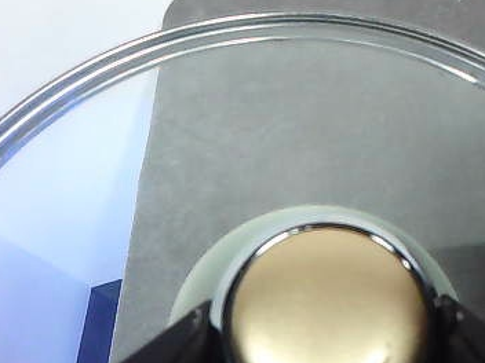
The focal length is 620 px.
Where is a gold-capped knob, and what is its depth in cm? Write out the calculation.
Pixel: (331, 315)
Endpoints: (230, 326), (427, 326)
Span in the image = 427 - 230 = 197 px
Physical span ≈ 3.6 cm
Distance = focal length * physical span / span in the image = 620 * 3.6 / 197 = 11.3 cm
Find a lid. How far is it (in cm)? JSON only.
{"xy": [113, 201], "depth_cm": 103.0}
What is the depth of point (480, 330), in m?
0.11
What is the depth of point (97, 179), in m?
0.98
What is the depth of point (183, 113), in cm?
73.3
